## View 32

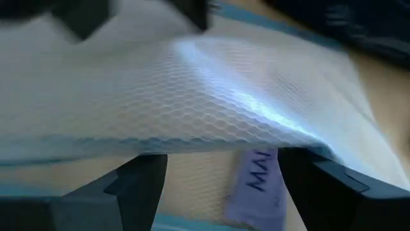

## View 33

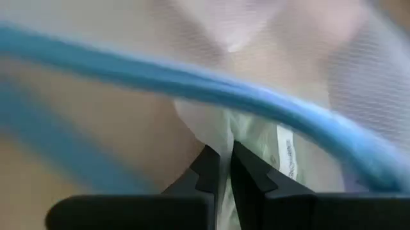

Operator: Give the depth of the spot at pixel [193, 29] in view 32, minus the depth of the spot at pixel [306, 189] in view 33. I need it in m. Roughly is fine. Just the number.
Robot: 0.13
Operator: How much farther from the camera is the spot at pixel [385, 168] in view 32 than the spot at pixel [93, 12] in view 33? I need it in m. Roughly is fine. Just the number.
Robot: 0.07
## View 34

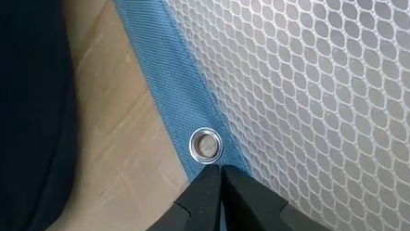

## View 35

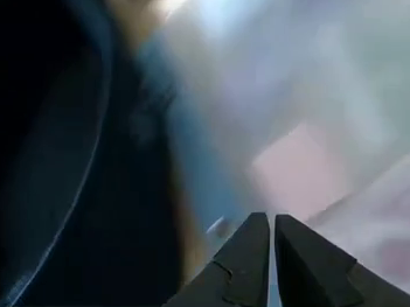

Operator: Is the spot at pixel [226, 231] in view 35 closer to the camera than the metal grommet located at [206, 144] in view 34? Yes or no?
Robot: no
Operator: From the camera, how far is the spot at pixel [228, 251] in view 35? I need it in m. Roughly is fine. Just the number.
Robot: 0.08
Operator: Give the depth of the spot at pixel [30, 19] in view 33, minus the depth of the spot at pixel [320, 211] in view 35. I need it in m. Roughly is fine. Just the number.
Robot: -0.09
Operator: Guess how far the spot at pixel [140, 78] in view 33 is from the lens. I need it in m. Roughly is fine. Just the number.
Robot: 0.12
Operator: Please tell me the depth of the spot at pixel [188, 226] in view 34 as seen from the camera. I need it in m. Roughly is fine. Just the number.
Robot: 0.06
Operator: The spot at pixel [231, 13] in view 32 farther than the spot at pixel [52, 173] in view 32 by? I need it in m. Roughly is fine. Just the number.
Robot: 0.10
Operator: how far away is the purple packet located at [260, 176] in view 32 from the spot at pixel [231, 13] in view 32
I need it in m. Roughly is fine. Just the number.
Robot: 0.18
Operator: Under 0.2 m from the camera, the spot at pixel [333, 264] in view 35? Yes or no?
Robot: yes
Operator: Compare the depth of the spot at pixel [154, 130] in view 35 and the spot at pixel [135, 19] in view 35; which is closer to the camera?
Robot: spot at pixel [154, 130] in view 35
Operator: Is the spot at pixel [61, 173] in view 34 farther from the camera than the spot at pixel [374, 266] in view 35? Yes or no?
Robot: no
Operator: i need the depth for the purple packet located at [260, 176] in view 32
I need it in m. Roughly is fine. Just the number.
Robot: 0.16
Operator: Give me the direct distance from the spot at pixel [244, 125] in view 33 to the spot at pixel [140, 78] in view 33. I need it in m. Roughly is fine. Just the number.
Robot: 0.06
